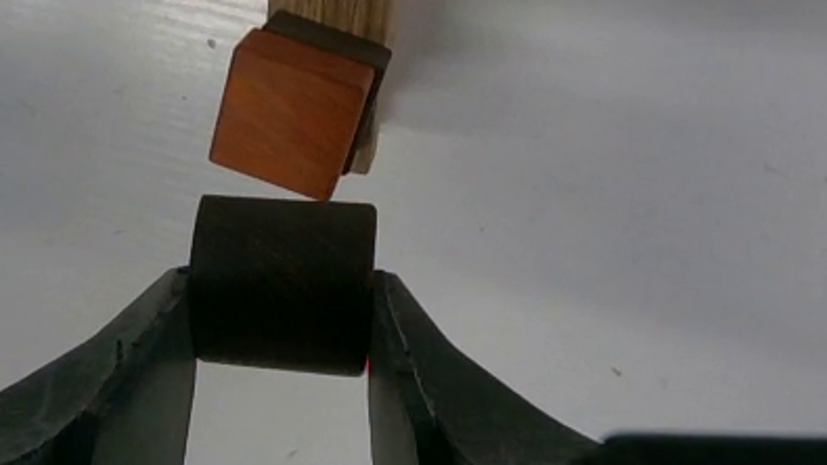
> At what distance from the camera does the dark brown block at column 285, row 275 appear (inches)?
Around 5.2in.
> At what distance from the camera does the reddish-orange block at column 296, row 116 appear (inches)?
Around 7.1in.
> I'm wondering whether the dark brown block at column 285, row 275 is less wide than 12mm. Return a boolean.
false
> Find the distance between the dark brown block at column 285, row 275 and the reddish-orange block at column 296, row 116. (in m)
It comes to 0.055m.
